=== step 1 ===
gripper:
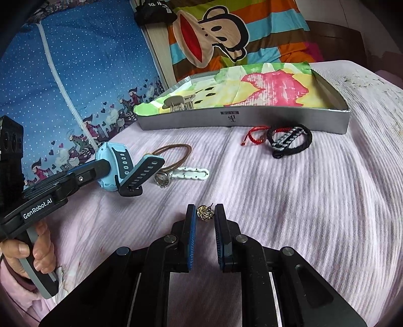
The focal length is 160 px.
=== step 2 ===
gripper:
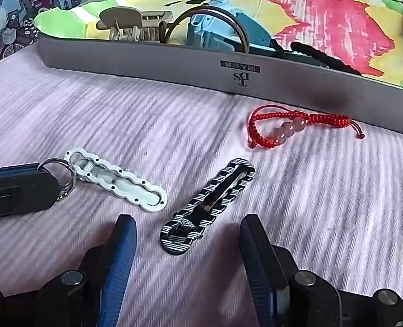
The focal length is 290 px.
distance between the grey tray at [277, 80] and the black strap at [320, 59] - 33 millimeters
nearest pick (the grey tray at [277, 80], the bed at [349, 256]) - The bed
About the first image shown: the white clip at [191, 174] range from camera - 162 millimeters
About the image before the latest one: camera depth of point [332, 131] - 137 millimeters
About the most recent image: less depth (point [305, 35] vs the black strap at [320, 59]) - The black strap at [320, 59]
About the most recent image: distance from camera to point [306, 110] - 164 millimeters
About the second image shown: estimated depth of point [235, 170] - 135 millimeters
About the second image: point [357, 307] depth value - 67 millimeters
